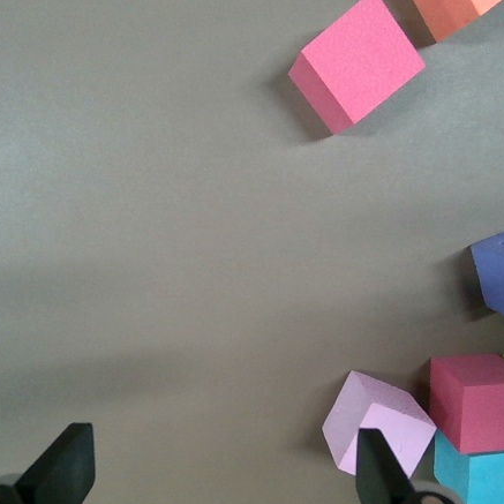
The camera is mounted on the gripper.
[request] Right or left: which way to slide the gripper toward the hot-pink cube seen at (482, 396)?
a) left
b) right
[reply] b)
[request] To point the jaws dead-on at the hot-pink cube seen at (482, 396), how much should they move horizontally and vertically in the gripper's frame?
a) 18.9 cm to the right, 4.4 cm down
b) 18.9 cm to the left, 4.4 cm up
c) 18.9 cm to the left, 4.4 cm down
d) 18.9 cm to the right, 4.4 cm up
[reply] a)
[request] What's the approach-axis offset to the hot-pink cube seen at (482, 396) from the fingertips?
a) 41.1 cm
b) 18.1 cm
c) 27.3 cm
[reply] b)
